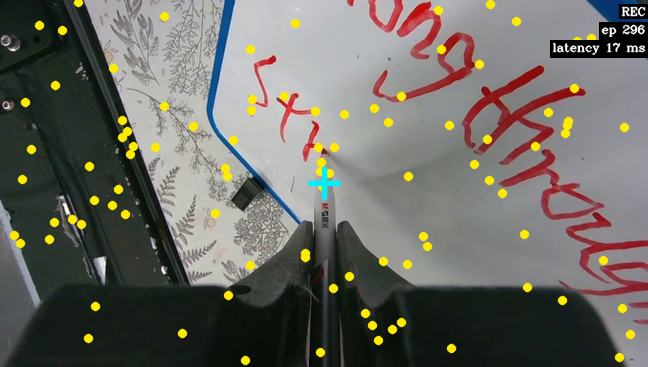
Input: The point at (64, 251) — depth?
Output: 29.4 cm
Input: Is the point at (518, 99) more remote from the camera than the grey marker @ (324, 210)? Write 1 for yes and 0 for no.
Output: 0
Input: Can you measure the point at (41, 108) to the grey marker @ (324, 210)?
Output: 30.5 cm
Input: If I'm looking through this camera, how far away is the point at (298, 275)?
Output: 8.6 cm
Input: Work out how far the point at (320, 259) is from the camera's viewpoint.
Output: 12.7 cm
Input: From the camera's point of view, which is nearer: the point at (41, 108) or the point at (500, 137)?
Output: the point at (500, 137)
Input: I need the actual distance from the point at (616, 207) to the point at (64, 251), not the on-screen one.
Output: 38.5 cm
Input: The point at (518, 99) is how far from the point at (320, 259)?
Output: 9.0 cm
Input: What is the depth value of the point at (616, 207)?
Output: 11.1 cm
